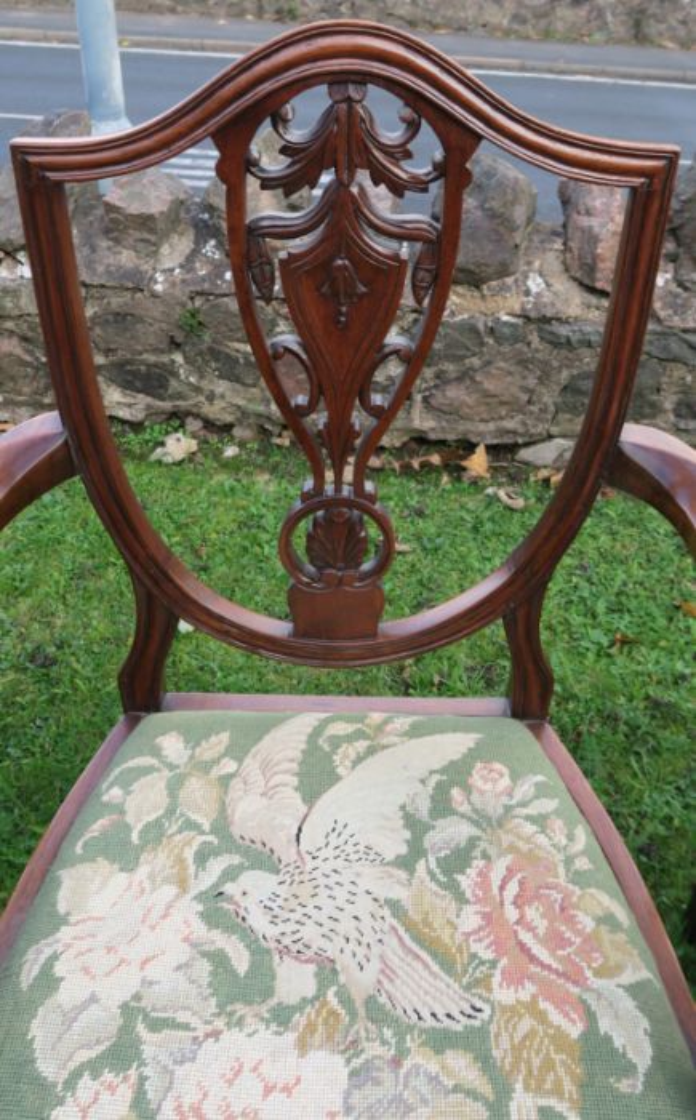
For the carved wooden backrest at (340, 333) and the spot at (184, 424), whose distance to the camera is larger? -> spot at (184, 424)
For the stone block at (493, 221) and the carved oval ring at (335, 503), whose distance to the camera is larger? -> stone block
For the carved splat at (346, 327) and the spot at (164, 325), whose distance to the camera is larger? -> spot at (164, 325)
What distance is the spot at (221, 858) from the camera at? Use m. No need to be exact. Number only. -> 1.18
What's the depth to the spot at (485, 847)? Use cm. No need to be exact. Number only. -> 120
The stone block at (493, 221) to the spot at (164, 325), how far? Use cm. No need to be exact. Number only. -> 57
